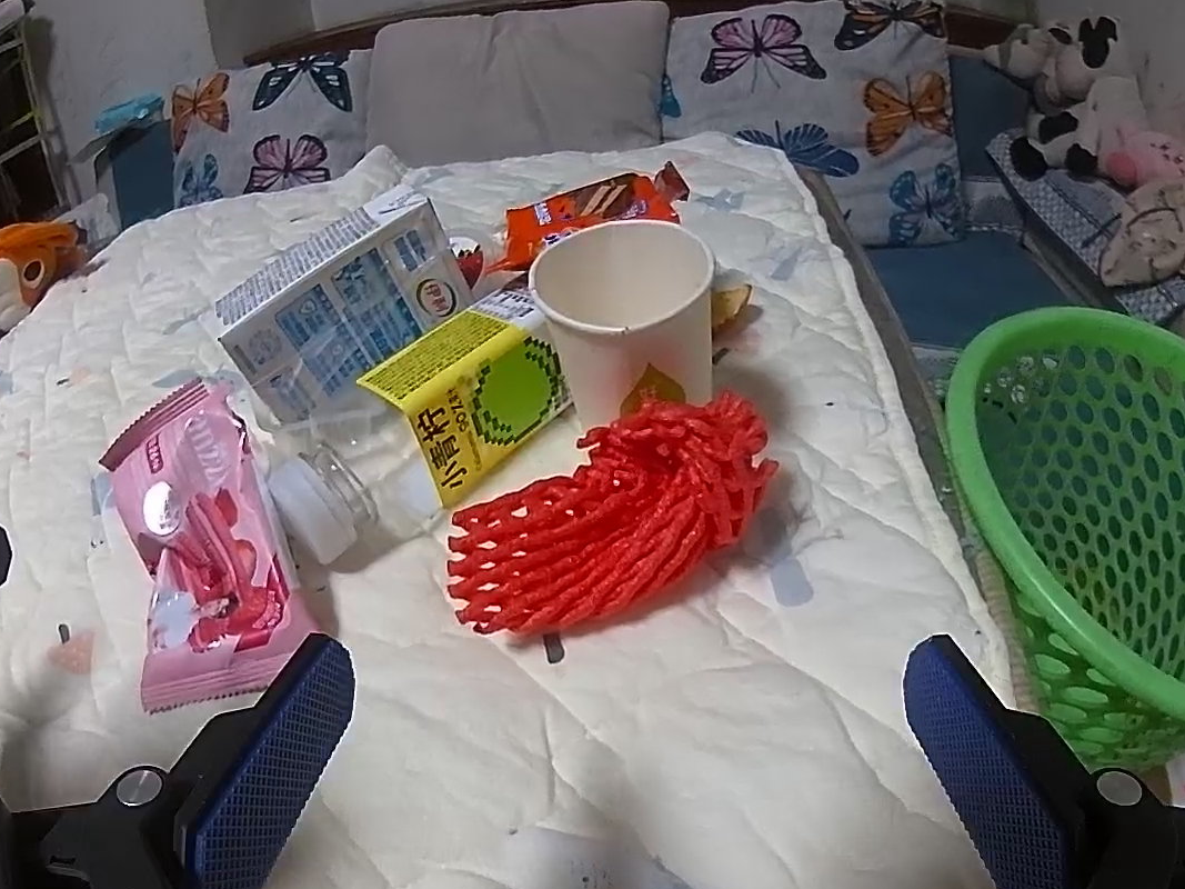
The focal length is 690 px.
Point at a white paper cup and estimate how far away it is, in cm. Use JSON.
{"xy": [620, 290], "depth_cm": 27.0}
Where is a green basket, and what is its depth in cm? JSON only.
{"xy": [1168, 536], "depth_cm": 36.4}
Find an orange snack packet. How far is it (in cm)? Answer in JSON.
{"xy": [632, 195], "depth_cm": 32.0}
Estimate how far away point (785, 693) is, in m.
0.199
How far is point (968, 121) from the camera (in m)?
1.158
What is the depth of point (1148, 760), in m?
0.226
